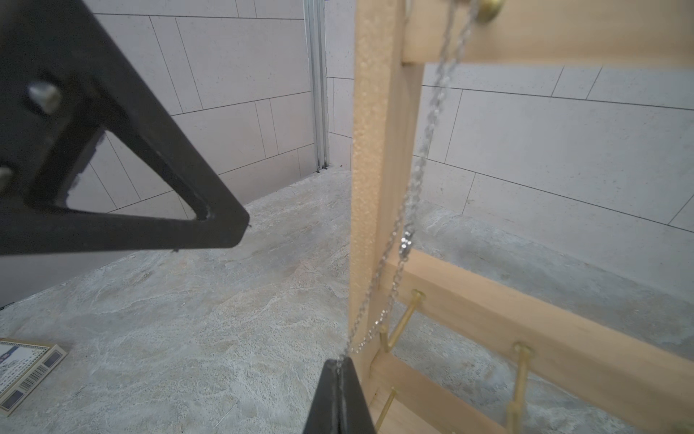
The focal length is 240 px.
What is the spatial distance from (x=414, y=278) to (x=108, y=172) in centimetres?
54.4

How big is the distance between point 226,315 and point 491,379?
308 mm

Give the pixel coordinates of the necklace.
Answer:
(432, 122)

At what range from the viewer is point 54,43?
61mm

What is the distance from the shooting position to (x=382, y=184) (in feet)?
0.282

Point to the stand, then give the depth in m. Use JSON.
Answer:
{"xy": [375, 150], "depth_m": 0.080}

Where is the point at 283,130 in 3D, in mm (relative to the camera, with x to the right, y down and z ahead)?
(-135, -237, 620)

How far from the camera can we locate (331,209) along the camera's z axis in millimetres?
506

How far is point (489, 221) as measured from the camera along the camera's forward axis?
459 mm

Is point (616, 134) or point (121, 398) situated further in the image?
point (616, 134)

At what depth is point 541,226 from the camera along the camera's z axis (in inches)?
15.90

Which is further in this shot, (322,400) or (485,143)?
(485,143)

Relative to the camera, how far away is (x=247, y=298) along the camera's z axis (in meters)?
0.335

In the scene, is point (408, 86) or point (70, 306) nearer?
point (408, 86)

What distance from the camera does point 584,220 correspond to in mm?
359

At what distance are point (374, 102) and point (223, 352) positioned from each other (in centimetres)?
29.7

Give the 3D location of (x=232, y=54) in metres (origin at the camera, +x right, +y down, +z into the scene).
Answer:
(-0.205, -0.326, 0.484)

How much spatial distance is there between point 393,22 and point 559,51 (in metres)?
0.037

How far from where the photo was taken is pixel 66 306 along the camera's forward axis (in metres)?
0.338
